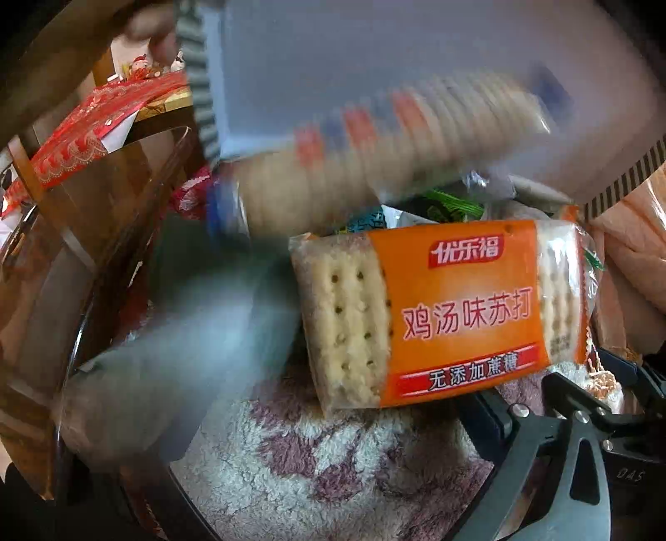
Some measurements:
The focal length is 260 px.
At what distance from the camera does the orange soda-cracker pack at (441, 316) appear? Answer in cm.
6.8 centimetres
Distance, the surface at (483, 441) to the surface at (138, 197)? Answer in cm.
26.5 centimetres
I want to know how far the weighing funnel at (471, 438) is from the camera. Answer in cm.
weighing funnel not visible
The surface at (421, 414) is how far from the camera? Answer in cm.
9.0 centimetres
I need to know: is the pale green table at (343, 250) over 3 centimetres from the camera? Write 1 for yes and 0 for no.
not found
